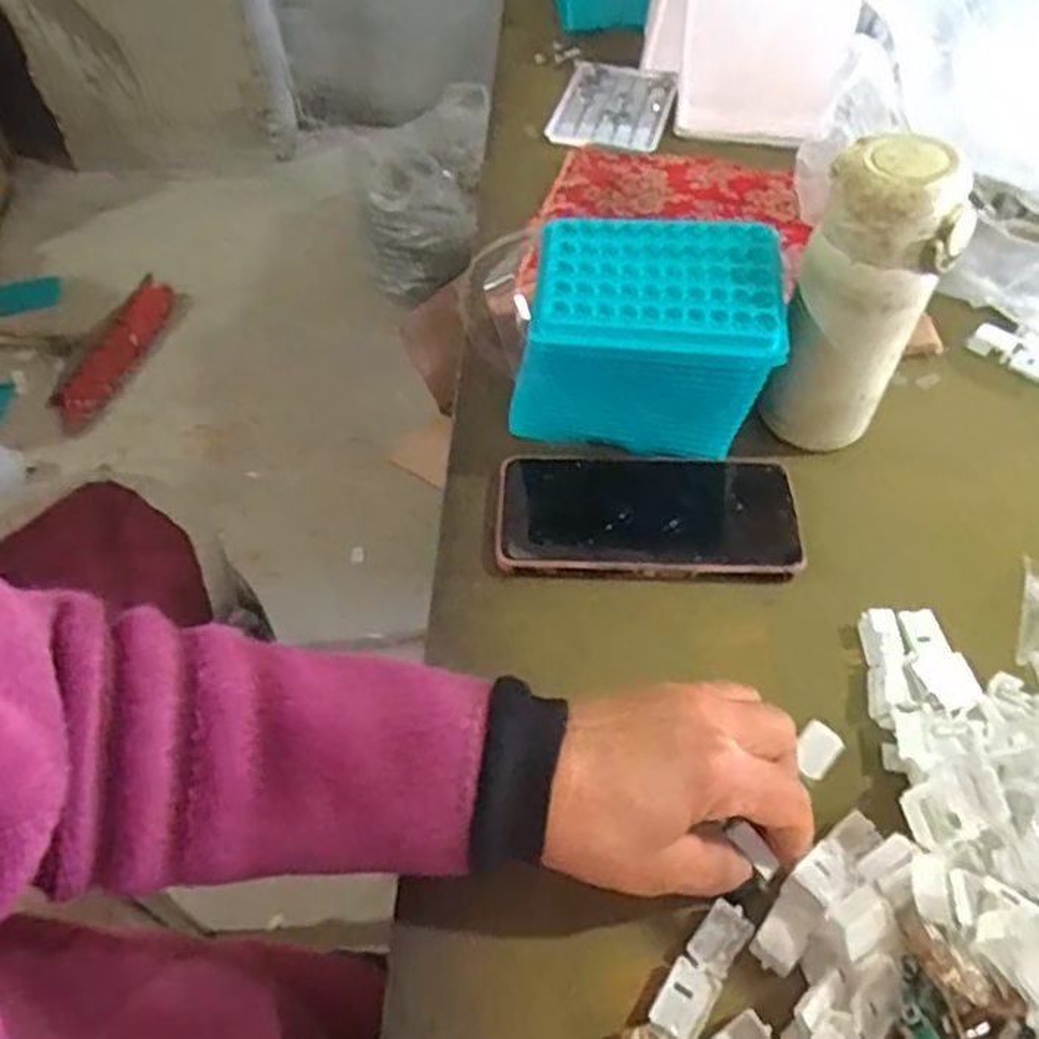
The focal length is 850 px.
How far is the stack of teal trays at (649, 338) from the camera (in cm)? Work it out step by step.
Edge pixels: (525, 338), (789, 338)
True size ≈ 15.0 cm
Size in the image = 789 - 525 = 264 px
Depth = focal length · true size / size in the image = 850 · 15.0 / 264 = 48.3 cm
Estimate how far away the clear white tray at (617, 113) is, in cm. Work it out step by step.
Edge pixels: (555, 108), (672, 108)
True size ≈ 10.3 cm
Size in the image = 672 - 555 = 117 px
Depth = focal length · true size / size in the image = 850 · 10.3 / 117 = 74.8 cm
